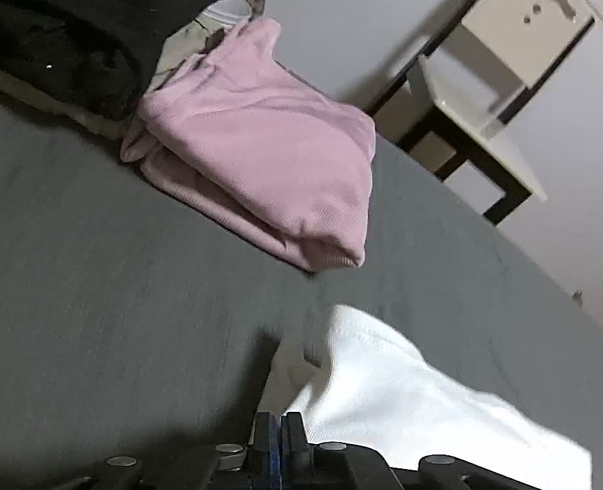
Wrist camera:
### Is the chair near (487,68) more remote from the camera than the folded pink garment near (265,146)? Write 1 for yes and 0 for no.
1

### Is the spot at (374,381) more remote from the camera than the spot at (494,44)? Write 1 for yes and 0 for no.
0

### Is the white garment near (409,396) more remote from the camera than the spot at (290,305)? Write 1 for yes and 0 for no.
0

